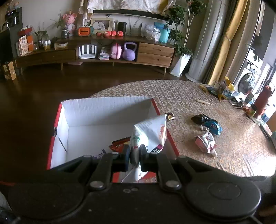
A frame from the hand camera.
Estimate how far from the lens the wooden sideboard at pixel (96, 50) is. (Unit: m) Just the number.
1.63

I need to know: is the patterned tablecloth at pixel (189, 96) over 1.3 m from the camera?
No

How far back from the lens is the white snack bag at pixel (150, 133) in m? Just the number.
0.19

